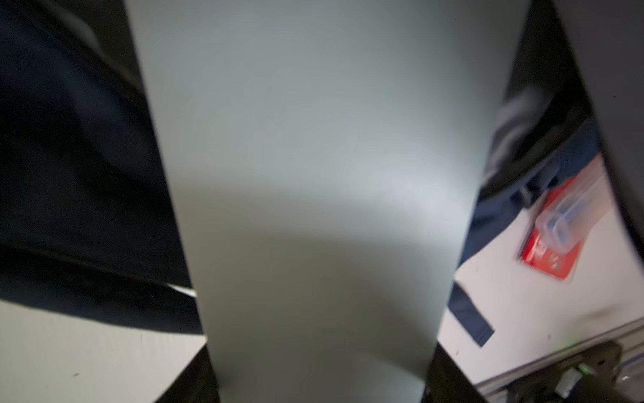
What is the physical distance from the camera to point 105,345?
166 millimetres

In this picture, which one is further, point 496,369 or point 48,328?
point 496,369

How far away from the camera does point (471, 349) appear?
10.42 inches

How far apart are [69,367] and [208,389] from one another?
173 millimetres

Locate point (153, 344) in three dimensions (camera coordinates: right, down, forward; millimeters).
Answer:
(-121, 95, 175)

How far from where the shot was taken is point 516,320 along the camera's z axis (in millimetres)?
275

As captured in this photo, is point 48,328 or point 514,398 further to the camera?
point 514,398

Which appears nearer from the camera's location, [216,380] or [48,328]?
[216,380]

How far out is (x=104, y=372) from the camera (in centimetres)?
17.0

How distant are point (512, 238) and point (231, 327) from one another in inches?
11.36

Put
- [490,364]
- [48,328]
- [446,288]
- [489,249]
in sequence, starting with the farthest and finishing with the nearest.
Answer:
[490,364]
[489,249]
[48,328]
[446,288]

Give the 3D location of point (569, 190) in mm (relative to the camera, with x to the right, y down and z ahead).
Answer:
(252, -10, 243)

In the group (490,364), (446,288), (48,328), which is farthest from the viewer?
(490,364)

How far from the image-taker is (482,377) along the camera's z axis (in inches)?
10.97

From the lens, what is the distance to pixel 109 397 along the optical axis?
174 millimetres

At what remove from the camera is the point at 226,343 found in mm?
64

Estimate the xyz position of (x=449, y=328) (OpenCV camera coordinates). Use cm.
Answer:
(13.1, 12.2, 24.9)

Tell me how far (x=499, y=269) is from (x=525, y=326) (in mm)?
90

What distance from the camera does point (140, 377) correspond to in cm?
17.7

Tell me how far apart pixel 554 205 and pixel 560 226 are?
20mm

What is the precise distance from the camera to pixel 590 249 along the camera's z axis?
28.6cm

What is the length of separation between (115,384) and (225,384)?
0.564 ft

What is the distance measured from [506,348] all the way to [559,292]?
90mm
